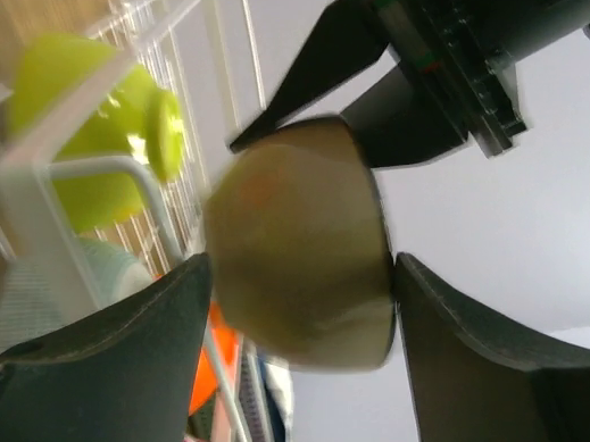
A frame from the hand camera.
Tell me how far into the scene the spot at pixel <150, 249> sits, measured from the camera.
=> I'd say 0.496 m.
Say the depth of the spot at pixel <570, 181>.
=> About 0.684 m.
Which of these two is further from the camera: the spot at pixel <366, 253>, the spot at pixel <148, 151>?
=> It would be the spot at pixel <148, 151>.
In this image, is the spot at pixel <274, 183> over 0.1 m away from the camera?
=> yep
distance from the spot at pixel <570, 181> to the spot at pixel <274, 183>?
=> Looks like 0.700 m.
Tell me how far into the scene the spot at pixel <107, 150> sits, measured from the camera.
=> 0.217 m, roughly.
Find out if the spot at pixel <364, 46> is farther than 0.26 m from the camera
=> nope
